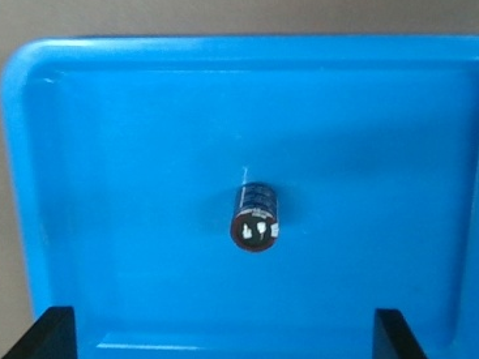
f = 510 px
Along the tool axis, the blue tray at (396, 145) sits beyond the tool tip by 185 mm.
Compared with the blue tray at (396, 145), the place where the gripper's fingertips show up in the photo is lower.
